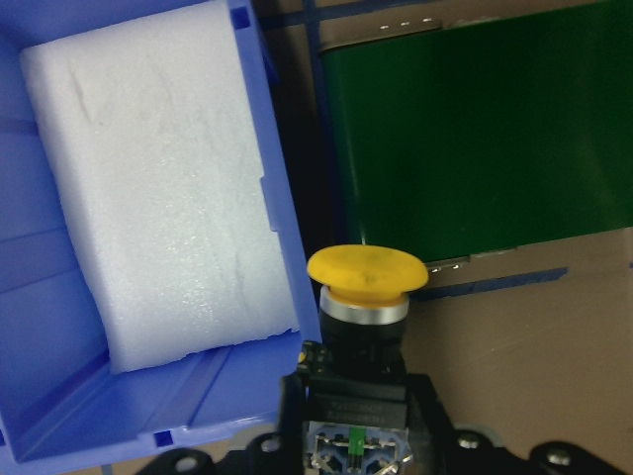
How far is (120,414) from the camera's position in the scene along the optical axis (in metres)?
0.301

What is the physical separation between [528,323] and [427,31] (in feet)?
0.835

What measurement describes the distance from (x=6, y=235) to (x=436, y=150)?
286 millimetres

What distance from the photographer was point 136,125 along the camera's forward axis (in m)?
0.346

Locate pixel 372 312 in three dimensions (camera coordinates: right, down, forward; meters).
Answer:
(0.017, 0.024, 0.148)

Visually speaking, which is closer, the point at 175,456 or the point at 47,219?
the point at 175,456

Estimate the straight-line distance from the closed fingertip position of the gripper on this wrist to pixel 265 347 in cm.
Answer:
20.6

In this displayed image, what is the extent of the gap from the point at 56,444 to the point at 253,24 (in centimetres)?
26.9

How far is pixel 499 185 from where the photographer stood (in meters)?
0.309

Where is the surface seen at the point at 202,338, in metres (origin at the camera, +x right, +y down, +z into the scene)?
(-0.093, 0.079, 0.363)

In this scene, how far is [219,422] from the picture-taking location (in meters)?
0.260

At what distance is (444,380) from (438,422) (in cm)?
29.8

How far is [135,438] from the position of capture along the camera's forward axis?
263mm

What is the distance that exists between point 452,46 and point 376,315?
0.224 meters

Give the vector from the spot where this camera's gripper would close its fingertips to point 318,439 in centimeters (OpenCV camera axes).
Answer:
(-1.2, 0.8, -1.1)

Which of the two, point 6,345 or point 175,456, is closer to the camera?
point 175,456

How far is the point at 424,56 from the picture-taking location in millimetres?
300

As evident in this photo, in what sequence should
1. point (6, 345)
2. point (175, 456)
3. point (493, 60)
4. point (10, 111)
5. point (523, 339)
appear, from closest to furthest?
point (175, 456) → point (6, 345) → point (493, 60) → point (10, 111) → point (523, 339)

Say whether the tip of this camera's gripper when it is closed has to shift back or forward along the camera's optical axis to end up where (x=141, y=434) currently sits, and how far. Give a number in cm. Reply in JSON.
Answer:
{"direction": "forward", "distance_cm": 10.2}

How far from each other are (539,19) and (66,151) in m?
0.348

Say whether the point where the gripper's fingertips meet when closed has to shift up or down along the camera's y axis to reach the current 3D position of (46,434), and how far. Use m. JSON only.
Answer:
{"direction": "down", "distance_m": 0.066}

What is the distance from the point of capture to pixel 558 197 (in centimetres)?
31.0

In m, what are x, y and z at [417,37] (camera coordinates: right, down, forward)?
(0.064, -0.131, 0.298)

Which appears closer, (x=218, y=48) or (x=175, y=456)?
(x=175, y=456)

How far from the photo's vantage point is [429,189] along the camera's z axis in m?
0.310

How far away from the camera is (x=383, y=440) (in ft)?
0.490

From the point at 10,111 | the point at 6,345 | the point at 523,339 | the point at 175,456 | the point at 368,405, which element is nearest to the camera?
the point at 175,456
